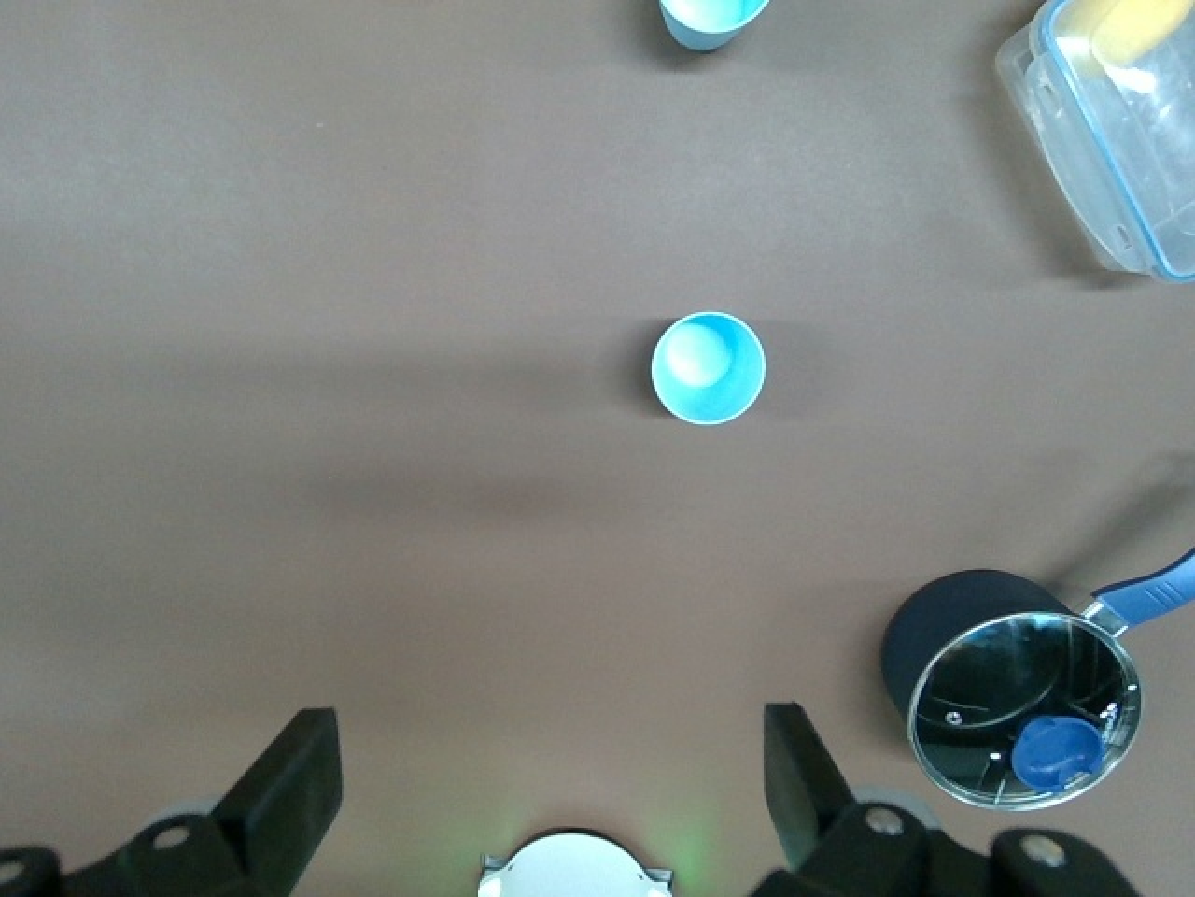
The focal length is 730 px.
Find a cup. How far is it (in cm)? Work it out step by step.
Location: (706, 363)
Endpoints: (652, 369), (764, 369)
Size in the image = 764 - 652 = 112 px
Physical size ≈ 8.3 cm
Distance = focal length × physical size / size in the image = 730 × 8.3 / 112 = 54.1 cm
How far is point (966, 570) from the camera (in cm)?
60.6
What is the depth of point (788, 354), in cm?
57.0
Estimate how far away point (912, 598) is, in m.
0.609
